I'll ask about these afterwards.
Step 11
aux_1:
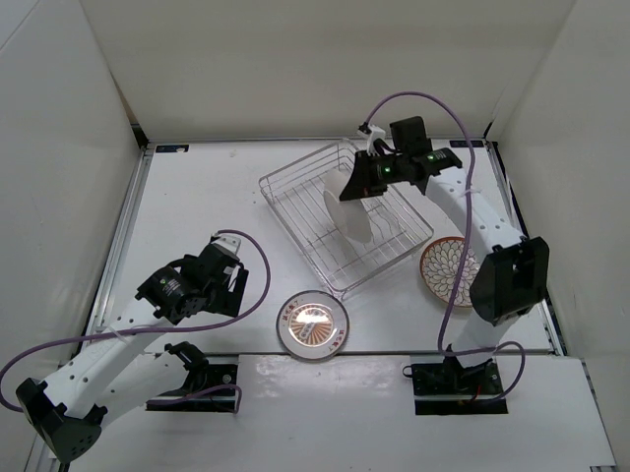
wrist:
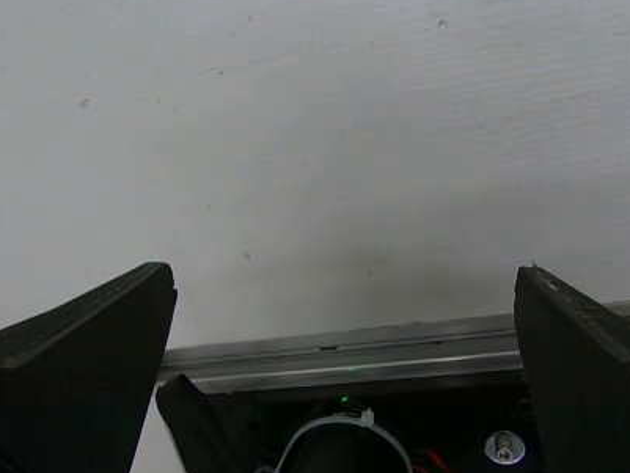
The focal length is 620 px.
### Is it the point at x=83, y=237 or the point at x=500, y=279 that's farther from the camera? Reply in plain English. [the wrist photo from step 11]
Ranking the point at x=83, y=237 and the point at x=500, y=279 by depth, the farther comes out as the point at x=83, y=237.

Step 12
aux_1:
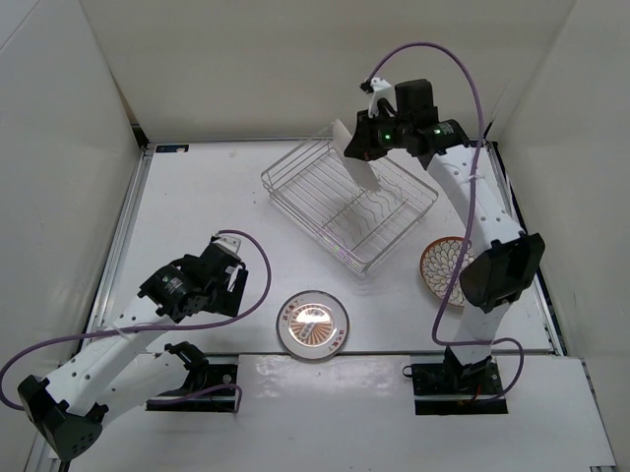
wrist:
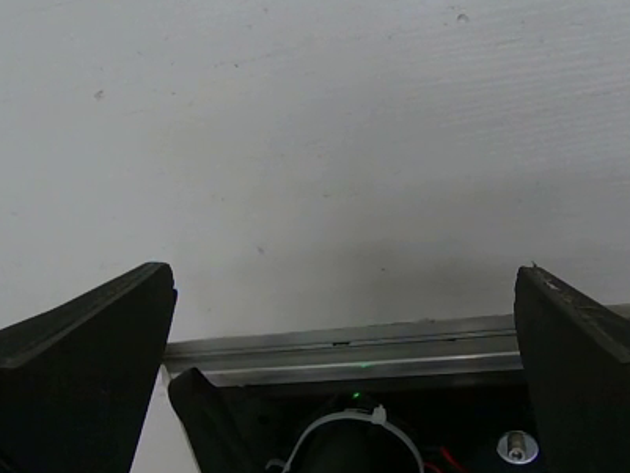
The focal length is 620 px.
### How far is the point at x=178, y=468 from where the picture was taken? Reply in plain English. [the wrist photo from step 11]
The point at x=178, y=468 has a depth from the camera of 0.369 meters.

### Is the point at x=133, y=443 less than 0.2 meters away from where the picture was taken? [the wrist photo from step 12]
yep

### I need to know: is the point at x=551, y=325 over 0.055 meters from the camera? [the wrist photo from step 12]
yep

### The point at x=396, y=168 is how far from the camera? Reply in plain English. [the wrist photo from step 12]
The distance from the camera to the point at x=396, y=168 comes out to 0.266 meters.

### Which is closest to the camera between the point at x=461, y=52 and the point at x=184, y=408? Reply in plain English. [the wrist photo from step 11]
Of the point at x=461, y=52 and the point at x=184, y=408, the lower depth value goes to the point at x=461, y=52.

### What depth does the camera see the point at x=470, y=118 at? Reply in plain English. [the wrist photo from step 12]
Relative to the camera, the point at x=470, y=118 sits at a depth of 0.248 meters.

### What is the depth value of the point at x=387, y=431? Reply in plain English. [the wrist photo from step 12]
The camera sees the point at x=387, y=431 at a depth of 0.296 meters.

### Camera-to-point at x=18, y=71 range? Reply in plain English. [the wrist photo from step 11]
The depth of the point at x=18, y=71 is 0.298 meters.

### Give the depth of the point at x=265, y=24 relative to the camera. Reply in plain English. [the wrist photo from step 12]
Along the camera's viewing axis, the point at x=265, y=24 is 0.257 meters out.

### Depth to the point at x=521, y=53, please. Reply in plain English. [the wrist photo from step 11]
The estimated depth of the point at x=521, y=53 from the camera is 0.236 meters.

